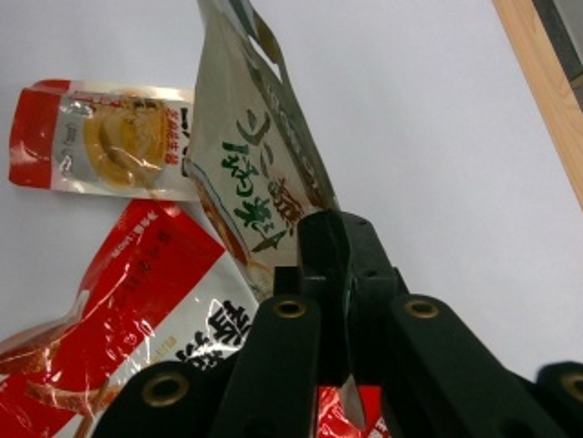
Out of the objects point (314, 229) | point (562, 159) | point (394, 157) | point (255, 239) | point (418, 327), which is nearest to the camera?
point (418, 327)

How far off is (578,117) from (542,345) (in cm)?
26.3

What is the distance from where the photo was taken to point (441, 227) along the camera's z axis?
0.321 m

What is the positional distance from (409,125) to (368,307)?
29.2cm

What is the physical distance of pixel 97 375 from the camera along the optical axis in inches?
8.50

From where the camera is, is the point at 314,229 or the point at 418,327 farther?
the point at 314,229

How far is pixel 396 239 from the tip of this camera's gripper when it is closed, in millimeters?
208

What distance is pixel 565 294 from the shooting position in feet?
1.105

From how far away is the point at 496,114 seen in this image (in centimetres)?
36.8

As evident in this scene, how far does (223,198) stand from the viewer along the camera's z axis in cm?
16.0

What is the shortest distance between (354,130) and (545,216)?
0.194m

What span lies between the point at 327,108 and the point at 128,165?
0.161 m

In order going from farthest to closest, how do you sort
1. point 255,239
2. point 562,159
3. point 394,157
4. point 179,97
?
1. point 562,159
2. point 394,157
3. point 179,97
4. point 255,239

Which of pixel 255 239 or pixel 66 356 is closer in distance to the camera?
pixel 255 239

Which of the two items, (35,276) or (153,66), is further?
(153,66)

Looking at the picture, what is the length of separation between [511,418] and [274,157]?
84 mm

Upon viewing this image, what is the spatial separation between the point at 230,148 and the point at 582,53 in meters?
1.549

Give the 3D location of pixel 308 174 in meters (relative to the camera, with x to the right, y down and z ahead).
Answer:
(0.004, -0.011, 0.099)

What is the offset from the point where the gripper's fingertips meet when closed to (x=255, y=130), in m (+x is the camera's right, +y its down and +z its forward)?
(-0.020, -0.032, 0.002)

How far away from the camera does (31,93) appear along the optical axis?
239 mm

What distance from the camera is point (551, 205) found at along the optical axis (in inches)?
14.08

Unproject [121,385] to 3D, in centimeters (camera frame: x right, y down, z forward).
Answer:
(-9.5, 9.3, 22.2)

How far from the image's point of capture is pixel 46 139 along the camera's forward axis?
0.231 meters

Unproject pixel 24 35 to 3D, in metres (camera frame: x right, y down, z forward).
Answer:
(-0.184, -0.126, 0.272)

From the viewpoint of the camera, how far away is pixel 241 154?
12.9 cm

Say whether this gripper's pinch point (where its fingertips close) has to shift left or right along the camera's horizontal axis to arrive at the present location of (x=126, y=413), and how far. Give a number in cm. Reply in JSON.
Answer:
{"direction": "left", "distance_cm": 3.1}

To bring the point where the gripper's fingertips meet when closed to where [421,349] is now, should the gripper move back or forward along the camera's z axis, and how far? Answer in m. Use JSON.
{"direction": "back", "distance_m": 0.053}
